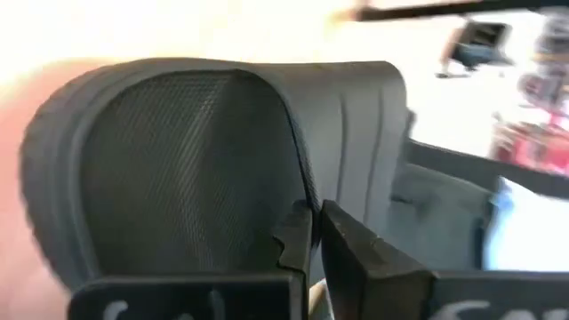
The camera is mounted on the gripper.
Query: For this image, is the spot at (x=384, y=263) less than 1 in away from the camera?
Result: No.
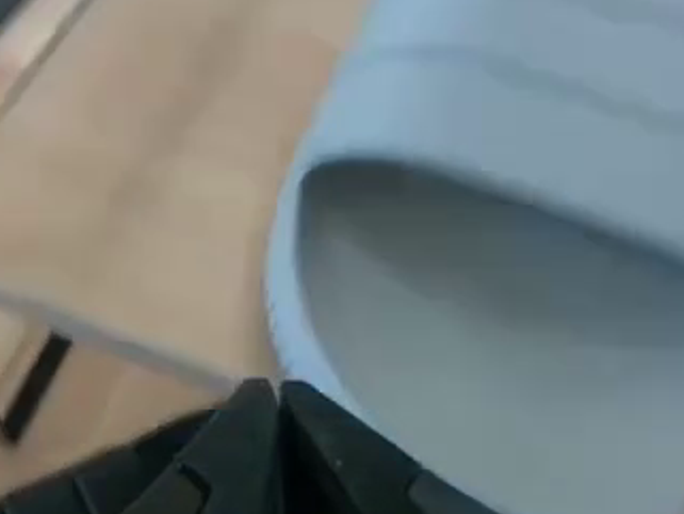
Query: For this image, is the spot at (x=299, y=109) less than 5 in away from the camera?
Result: No.
